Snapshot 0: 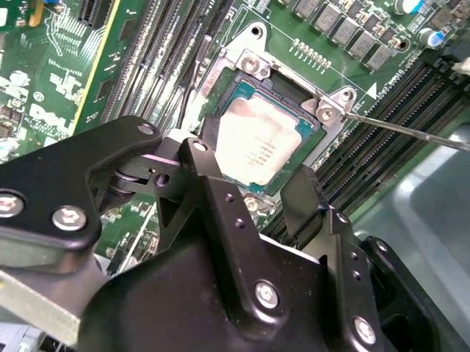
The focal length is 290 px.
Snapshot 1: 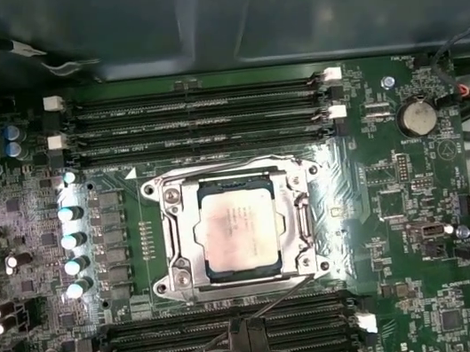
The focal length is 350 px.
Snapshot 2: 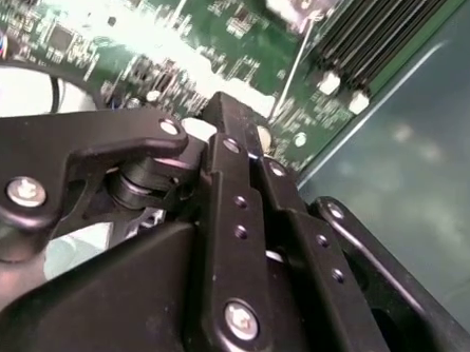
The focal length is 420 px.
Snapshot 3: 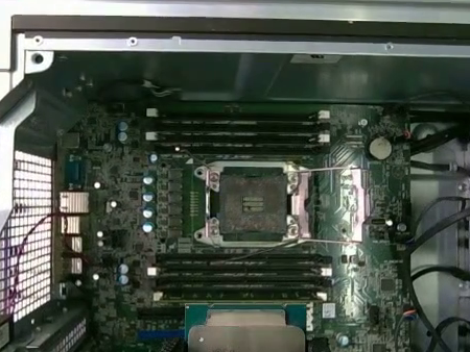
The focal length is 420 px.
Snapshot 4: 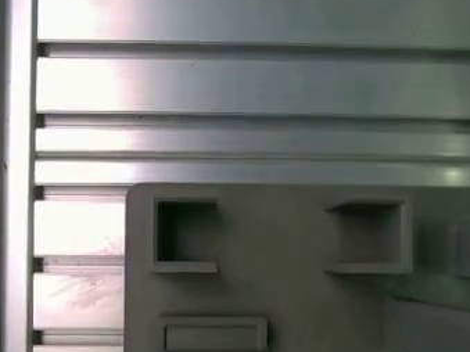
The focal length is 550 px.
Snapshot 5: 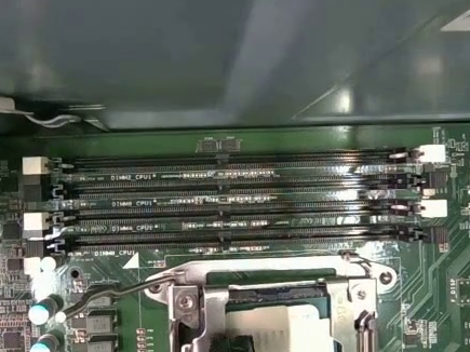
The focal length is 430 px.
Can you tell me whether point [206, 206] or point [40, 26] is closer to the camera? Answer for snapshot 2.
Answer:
The nearer one is point [206, 206].
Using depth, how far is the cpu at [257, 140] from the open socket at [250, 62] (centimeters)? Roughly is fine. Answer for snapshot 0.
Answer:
Somewhere around 4 cm.
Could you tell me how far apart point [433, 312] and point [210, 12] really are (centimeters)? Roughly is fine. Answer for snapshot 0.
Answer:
Best guess: 15 cm.
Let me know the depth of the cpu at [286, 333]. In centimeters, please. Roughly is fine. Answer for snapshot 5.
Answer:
17 cm, roughly.
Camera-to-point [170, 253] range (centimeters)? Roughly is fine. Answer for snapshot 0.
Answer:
It's roughly 7 cm from the lens.
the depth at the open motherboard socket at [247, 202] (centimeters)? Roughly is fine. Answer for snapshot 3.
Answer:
I'd say 37 cm.
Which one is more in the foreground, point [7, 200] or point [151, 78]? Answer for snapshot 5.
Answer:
Point [151, 78] is closer to the camera.
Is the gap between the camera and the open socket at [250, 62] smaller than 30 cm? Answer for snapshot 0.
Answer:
yes
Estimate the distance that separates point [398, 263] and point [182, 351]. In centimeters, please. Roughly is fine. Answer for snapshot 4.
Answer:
Straight line: 12 cm.
